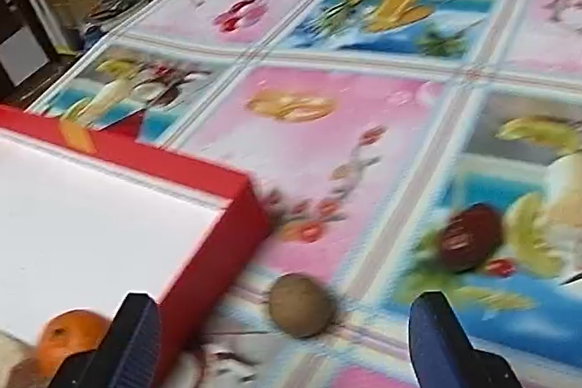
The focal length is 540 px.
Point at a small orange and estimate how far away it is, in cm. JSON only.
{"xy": [71, 333], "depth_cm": 16.6}
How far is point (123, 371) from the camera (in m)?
0.09
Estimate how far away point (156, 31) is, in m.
0.40
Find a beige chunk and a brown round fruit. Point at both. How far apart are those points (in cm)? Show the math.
Beige chunk: pixel (3, 364), depth ≈ 17.0 cm
Brown round fruit: pixel (299, 305), depth ≈ 17.1 cm
Difference in the image plane ≈ 11.1 cm
Depth difference = 17.1 − 17.0 = 0.1 cm
Straight-line distance = √(difference in the image plane² + depth difference²) = √(11.1² + 0.1²) = 11.1 cm
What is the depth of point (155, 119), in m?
0.32
